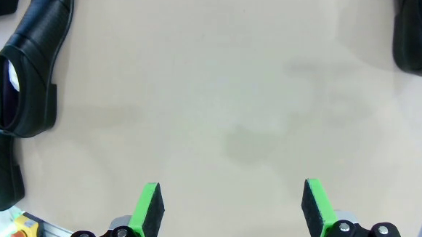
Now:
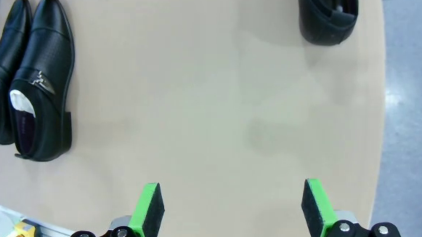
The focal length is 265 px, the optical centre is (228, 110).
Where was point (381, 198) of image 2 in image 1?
hidden
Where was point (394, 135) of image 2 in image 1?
hidden
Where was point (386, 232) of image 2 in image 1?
on the gripper
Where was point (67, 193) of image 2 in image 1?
[97, 201]
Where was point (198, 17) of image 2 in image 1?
[294, 21]
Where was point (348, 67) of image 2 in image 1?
out of view
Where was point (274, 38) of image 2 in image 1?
[369, 59]
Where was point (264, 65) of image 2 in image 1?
[356, 85]
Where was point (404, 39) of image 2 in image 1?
out of view
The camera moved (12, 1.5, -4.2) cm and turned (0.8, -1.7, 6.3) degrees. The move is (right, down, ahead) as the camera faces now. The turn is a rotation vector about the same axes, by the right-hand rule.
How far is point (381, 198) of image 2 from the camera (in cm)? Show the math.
Same point in image 1: hidden, so can't triangulate
Estimated depth ≈ 120.7 cm
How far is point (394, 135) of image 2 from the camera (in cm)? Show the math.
Same point in image 1: hidden, so can't triangulate
Estimated depth ≈ 117.3 cm
